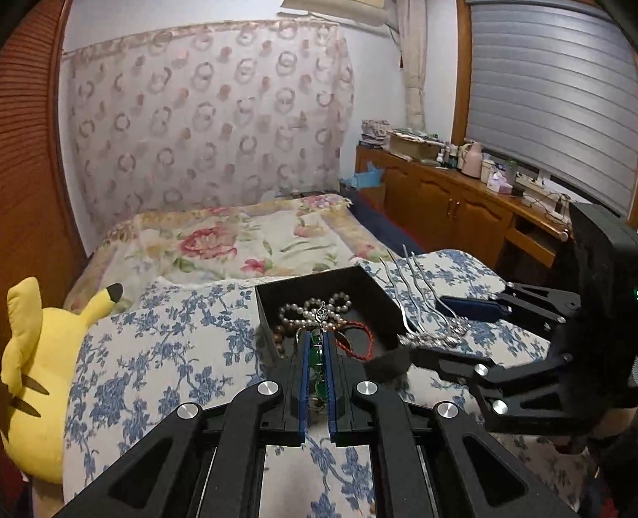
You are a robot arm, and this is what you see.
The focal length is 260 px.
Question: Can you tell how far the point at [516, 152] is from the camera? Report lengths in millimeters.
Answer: 1267 mm.

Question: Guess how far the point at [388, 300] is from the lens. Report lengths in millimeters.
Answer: 263 mm.

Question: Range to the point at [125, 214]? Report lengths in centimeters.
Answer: 161.5 cm.

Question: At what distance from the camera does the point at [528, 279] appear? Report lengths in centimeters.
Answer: 124.9 cm.

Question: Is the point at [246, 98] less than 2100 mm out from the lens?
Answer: Yes.

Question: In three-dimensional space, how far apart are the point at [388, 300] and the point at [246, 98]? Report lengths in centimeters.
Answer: 194.5 cm.

